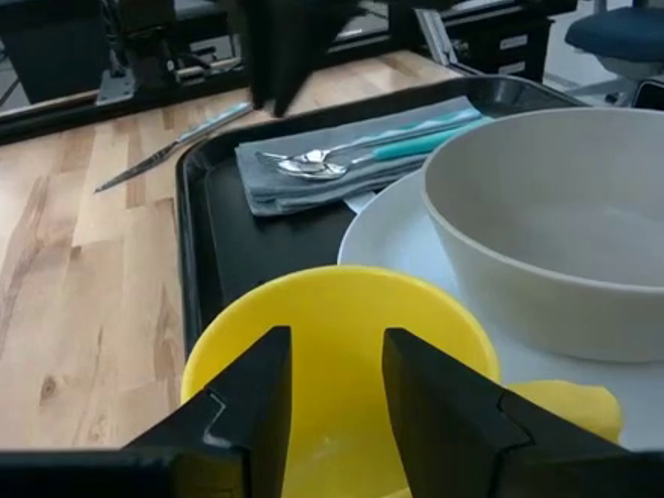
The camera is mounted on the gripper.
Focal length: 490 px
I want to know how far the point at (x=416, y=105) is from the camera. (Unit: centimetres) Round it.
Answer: 51 cm
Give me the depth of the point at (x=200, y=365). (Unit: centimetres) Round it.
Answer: 15 cm
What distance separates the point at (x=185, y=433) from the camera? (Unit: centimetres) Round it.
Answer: 6 cm
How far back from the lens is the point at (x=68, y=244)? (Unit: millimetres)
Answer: 387 mm
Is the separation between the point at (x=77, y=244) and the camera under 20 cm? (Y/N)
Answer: N
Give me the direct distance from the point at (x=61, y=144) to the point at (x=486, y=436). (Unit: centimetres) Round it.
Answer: 65 cm
